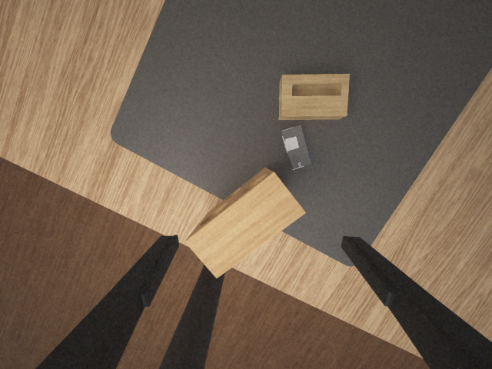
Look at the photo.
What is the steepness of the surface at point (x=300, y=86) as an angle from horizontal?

85 degrees

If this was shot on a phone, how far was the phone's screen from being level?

8 degrees

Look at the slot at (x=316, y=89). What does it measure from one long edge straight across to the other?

1.3 cm

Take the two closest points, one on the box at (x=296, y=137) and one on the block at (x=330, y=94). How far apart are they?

0.7 cm

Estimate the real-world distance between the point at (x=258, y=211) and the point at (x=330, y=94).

17.3 cm

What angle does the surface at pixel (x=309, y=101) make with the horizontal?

0 degrees

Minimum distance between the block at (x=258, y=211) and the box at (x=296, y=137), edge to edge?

2.4 cm

